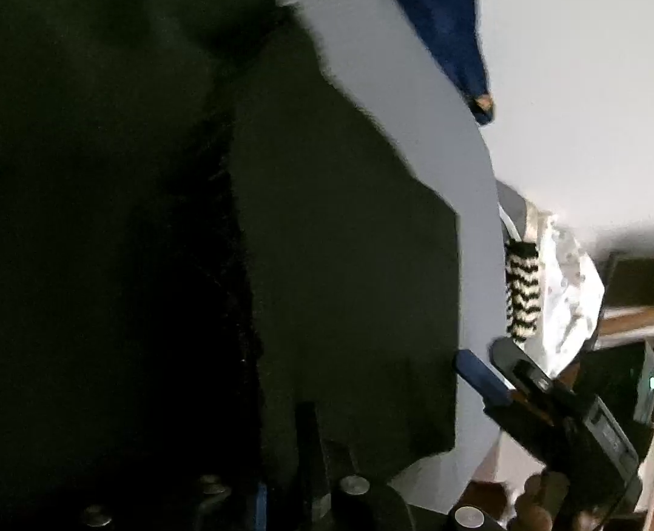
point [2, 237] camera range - 63 millimetres.
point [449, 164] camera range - 419 millimetres.
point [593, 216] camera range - 1063 millimetres.
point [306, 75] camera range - 156 millimetres.
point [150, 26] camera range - 97 millimetres.
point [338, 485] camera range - 77 millimetres.
